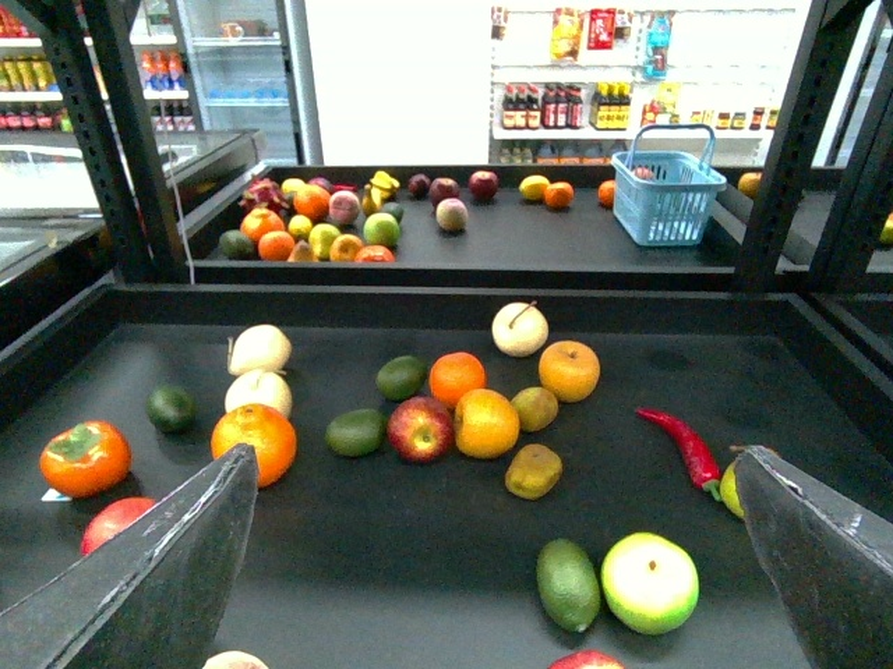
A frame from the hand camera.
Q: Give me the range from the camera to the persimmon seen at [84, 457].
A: 62.1 cm from the camera.
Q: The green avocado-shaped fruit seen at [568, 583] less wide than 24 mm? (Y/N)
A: N
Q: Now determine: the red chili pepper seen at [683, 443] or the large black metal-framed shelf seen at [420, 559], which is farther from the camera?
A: The farther one is the red chili pepper.
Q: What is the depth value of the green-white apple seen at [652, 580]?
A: Somewhere near 48.9 cm.
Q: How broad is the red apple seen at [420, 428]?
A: Maybe 8.0 cm.
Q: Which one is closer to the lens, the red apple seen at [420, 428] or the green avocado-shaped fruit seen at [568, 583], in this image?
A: The green avocado-shaped fruit is the nearer one.
